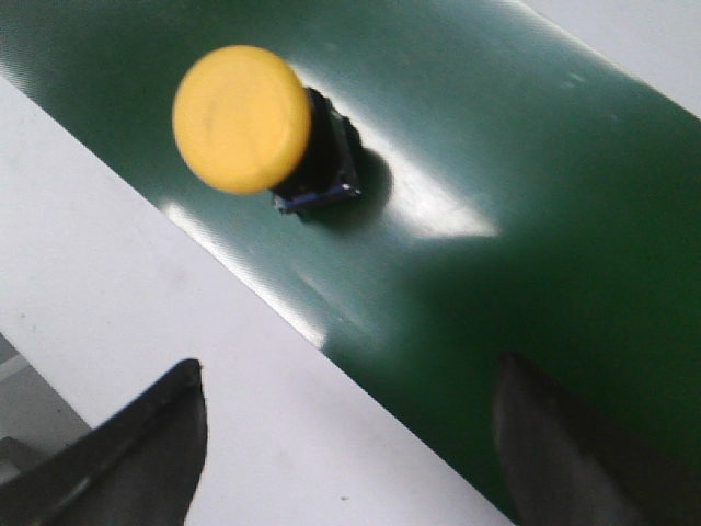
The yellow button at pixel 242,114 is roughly 36 mm across.
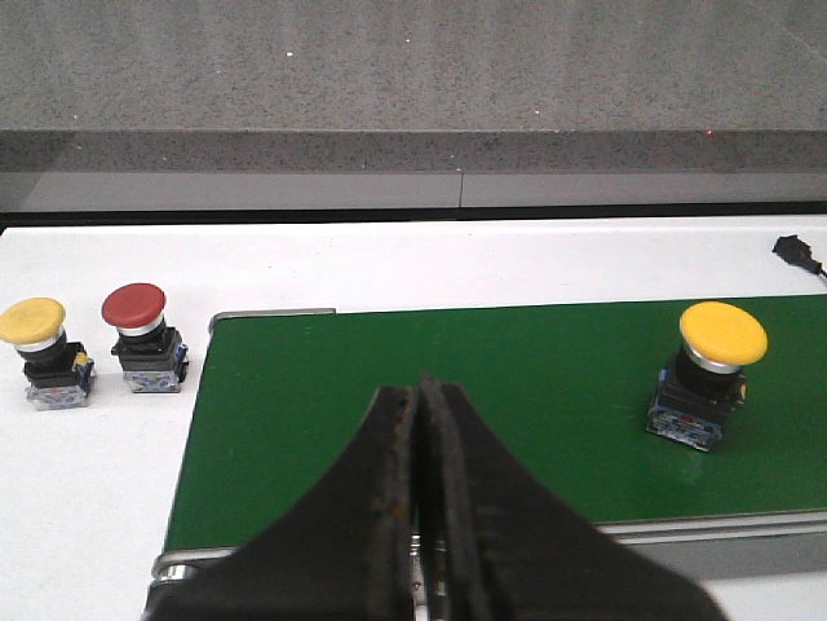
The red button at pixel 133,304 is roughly 37 mm across.
